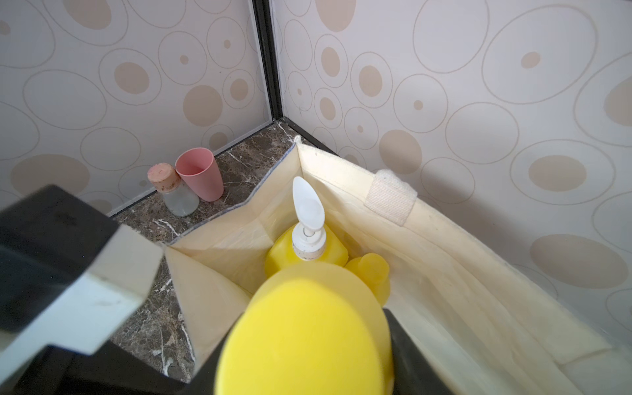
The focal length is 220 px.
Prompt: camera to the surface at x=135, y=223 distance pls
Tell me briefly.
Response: The surface at x=135, y=223 lies at roughly 503mm from the camera.

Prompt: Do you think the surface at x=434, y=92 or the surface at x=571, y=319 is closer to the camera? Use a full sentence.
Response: Of the surface at x=571, y=319 and the surface at x=434, y=92, the one nearer the lens is the surface at x=571, y=319.

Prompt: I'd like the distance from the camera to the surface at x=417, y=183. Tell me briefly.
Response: From the lens, the surface at x=417, y=183 is about 509mm away.

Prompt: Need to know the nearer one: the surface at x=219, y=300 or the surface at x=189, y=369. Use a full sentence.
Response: Of the surface at x=219, y=300 and the surface at x=189, y=369, the camera is closer to the surface at x=219, y=300.

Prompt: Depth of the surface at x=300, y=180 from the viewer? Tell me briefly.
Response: From the lens, the surface at x=300, y=180 is about 204mm away.

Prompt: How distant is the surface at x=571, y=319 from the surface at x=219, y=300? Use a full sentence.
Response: The distance of the surface at x=219, y=300 from the surface at x=571, y=319 is about 236mm.

